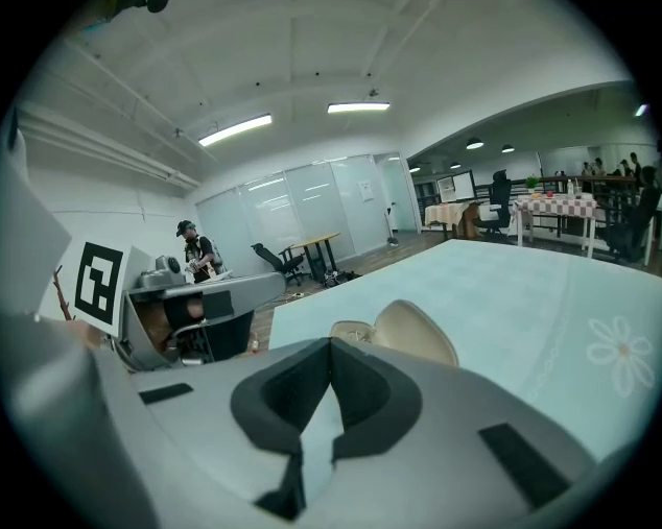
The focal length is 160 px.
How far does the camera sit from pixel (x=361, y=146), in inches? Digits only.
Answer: 126.3
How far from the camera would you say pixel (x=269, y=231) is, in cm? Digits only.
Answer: 314.1
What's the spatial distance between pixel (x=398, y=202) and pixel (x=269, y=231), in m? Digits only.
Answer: 3.511
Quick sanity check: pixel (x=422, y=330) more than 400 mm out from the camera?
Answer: no
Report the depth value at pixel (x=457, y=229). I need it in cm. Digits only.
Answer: 257.5
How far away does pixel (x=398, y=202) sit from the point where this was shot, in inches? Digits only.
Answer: 162.0
